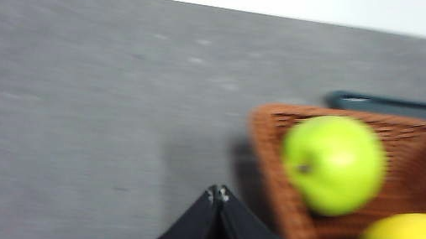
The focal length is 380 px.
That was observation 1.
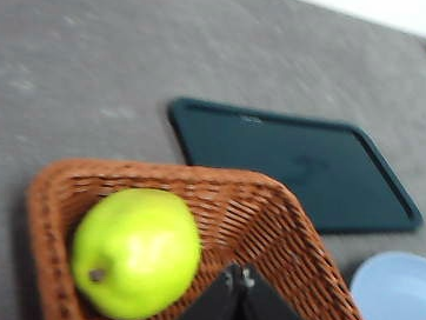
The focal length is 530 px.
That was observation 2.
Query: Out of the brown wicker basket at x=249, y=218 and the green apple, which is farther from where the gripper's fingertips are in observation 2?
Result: the brown wicker basket
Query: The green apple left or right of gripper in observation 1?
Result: right
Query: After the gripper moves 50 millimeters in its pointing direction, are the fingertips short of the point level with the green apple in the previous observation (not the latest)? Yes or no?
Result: yes
